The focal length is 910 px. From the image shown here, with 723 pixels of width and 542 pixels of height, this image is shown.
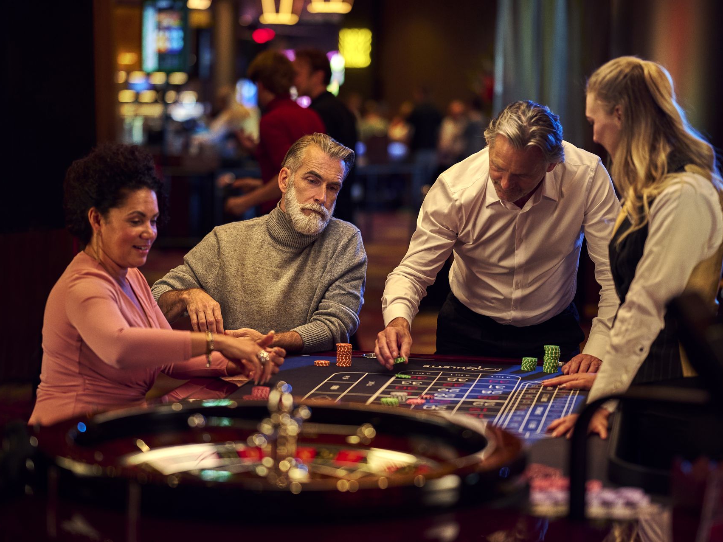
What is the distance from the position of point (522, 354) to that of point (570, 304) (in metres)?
0.25

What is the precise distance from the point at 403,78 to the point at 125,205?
18301 mm

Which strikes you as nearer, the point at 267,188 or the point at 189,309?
the point at 189,309

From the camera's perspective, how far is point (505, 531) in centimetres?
132

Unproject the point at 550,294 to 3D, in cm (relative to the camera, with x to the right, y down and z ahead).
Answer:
(62, 8, 299)

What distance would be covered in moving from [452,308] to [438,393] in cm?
93

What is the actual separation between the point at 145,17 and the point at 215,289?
351 inches

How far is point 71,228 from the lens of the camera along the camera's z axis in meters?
2.14

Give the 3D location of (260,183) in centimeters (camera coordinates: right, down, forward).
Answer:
(-58, -50, 521)

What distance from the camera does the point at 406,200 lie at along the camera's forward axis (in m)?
14.8

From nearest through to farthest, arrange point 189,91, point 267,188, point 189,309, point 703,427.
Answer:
point 703,427 < point 189,309 < point 267,188 < point 189,91

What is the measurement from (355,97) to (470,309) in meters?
12.7

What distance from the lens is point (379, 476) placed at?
1334mm

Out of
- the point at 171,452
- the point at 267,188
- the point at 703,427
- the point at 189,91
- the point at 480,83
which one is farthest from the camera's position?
the point at 189,91

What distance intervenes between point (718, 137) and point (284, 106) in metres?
2.88

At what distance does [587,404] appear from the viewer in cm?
137

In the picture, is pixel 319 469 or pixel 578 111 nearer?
pixel 319 469

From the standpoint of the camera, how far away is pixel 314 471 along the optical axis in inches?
53.0

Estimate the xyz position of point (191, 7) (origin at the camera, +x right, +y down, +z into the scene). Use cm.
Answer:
(-285, -441, 1513)

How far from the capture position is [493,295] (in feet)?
9.93

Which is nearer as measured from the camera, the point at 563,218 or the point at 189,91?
the point at 563,218

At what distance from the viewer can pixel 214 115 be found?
14.0 metres

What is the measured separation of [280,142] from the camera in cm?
482
